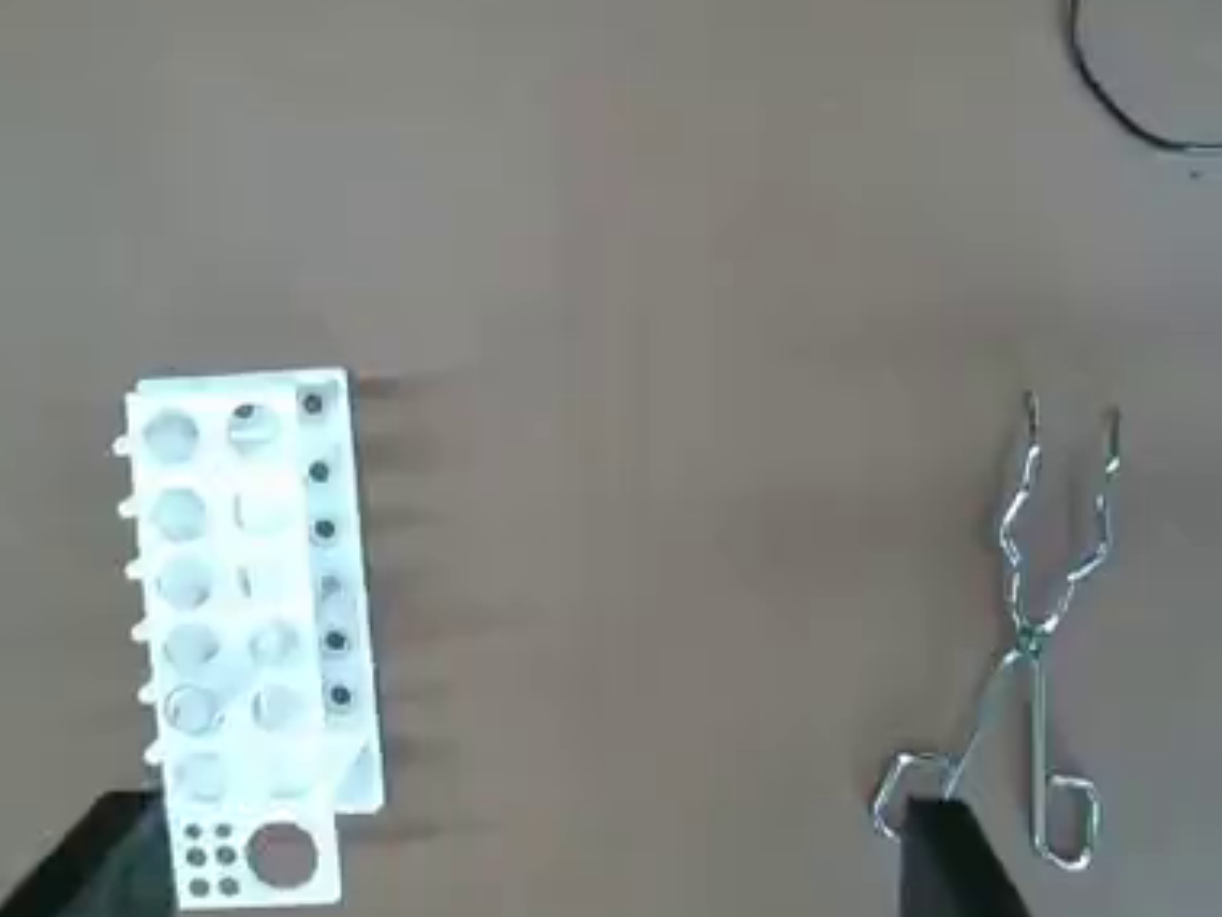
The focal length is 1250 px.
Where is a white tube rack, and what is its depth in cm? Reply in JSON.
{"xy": [242, 632], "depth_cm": 51.7}
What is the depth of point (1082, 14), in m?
0.570
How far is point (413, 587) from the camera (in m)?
0.608
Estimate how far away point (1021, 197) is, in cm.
58.0
